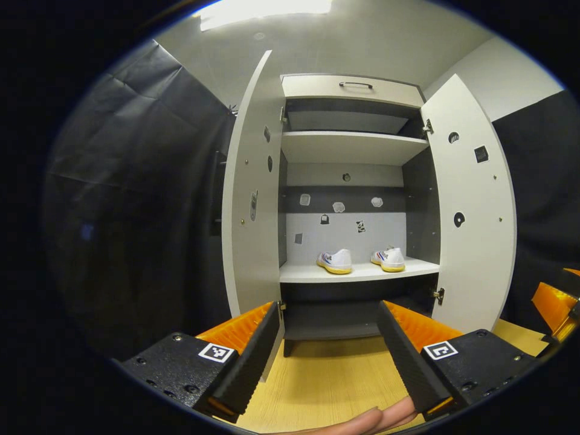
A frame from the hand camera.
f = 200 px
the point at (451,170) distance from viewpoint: 0.346 m
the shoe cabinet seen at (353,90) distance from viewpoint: 0.470 m
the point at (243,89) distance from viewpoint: 1.101 m
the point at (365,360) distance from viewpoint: 0.374 m
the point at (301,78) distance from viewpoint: 0.505 m
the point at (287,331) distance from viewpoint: 0.442 m
